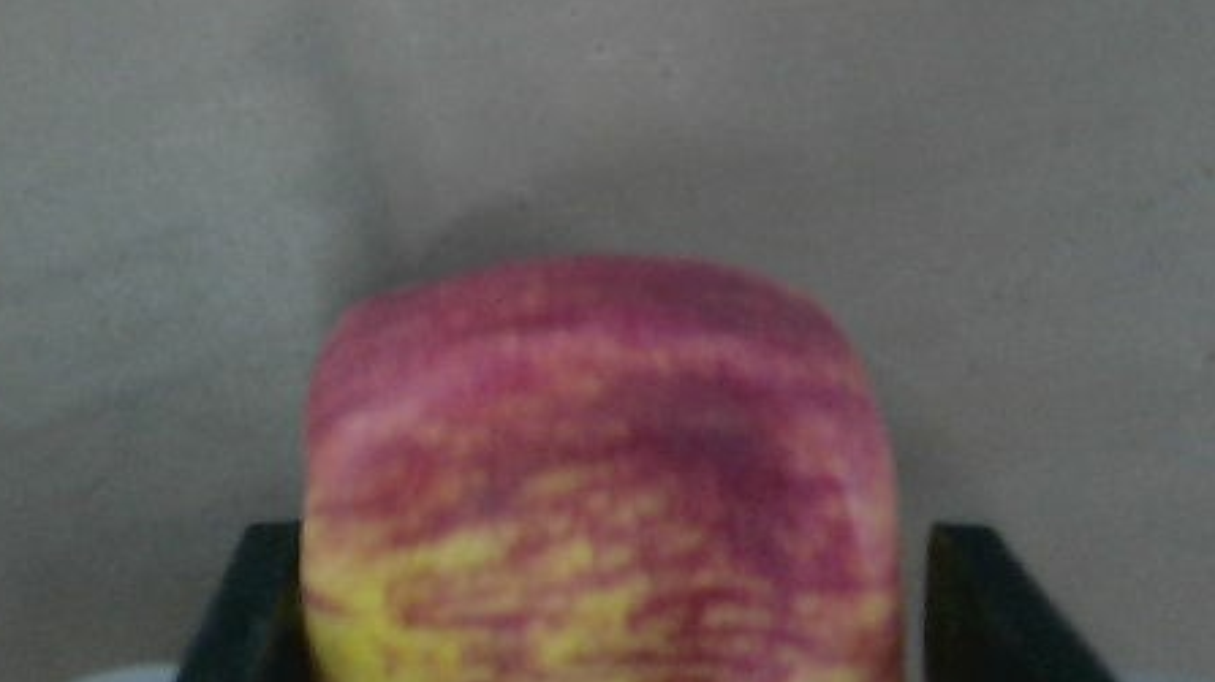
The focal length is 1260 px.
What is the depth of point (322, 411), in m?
0.131
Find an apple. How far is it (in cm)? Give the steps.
Pixel: (602, 547)
Edge pixels: (303, 537), (895, 537)
Apparent size = 895 - 303 = 592 px
True size ~ 5.9 cm
Depth = focal length * true size / apparent size = 1260 * 5.9 / 592 = 12.6 cm
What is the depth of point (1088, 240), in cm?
16.6
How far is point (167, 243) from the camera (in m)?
0.168
